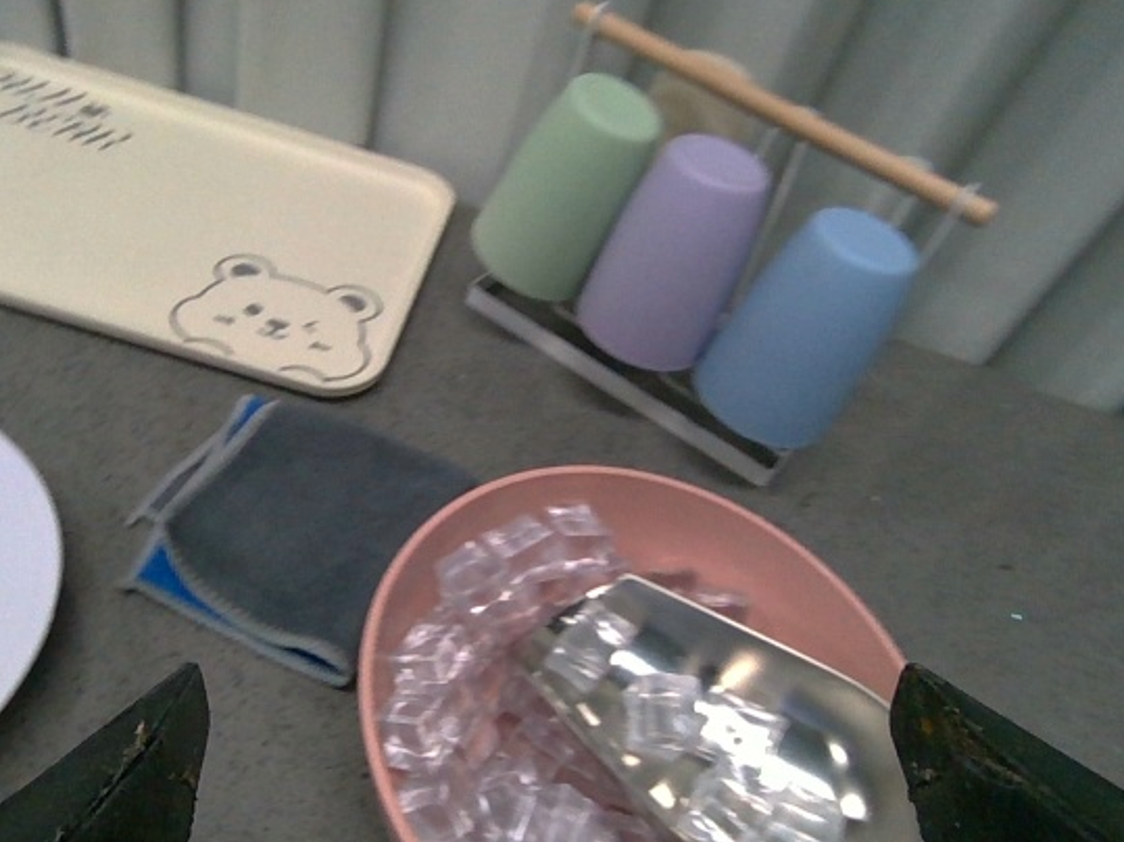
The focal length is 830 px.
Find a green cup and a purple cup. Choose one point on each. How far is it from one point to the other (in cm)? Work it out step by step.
Green cup: pixel (559, 196), depth ≈ 44.1 cm
Purple cup: pixel (670, 261), depth ≈ 42.0 cm
Gap in the image plane ≈ 6.7 cm
Depth gap = 44.1 - 42.0 = 2.1 cm
Total distance = √(gap in the image plane² + depth gap²) = √(6.7² + 2.1²) = 7.0 cm
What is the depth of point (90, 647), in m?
0.339
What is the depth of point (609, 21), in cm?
47.0
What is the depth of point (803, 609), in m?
0.325
